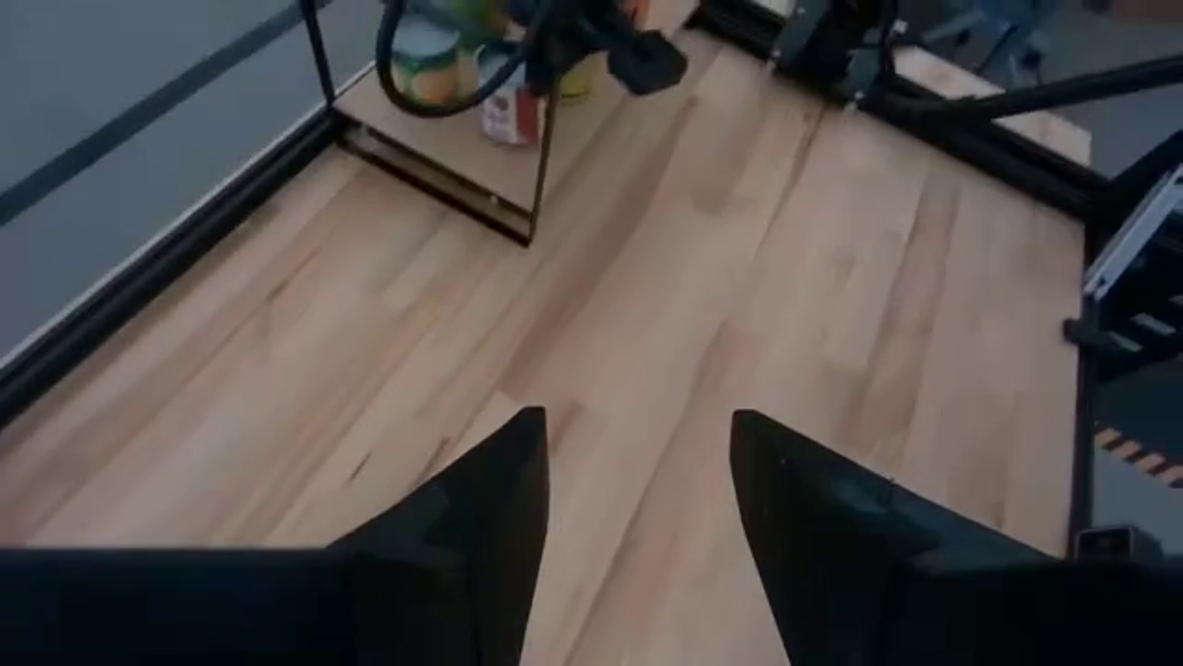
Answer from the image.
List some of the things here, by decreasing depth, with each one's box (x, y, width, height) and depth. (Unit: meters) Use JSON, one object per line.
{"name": "wooden shelf with black frame", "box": [301, 0, 324, 246], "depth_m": 0.497}
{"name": "green and orange can", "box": [390, 15, 70, 89], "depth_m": 0.480}

